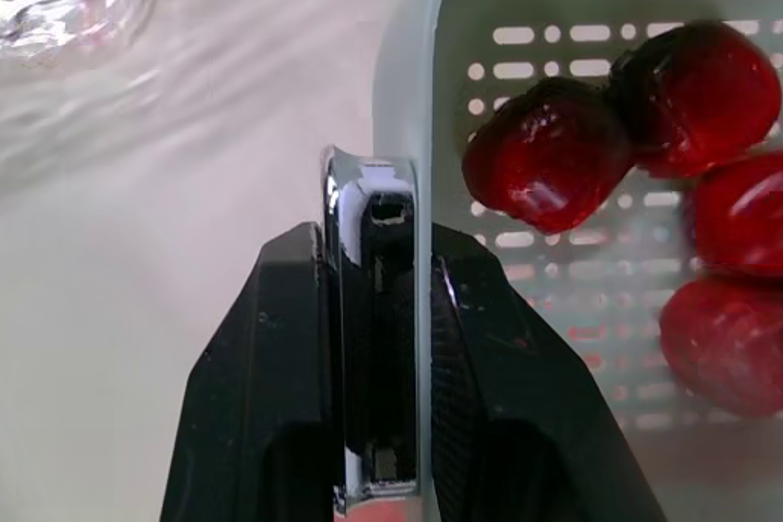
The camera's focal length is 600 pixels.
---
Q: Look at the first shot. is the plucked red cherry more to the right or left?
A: Right
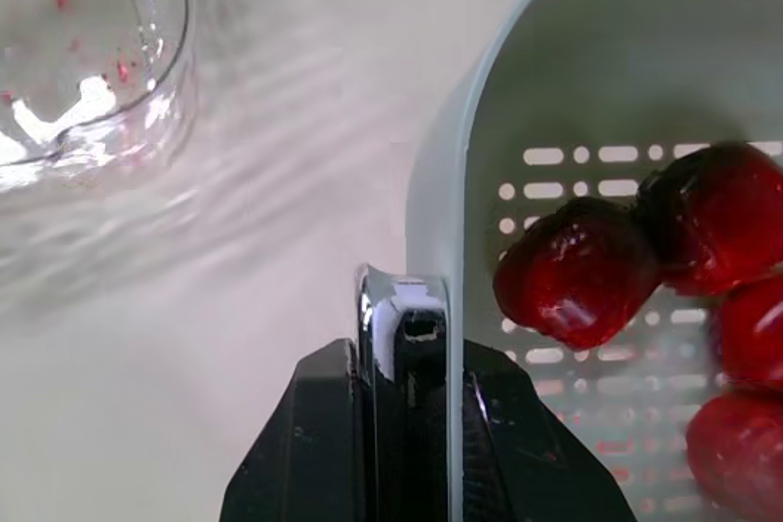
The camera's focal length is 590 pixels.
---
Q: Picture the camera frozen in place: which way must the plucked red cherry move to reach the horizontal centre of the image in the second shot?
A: Left
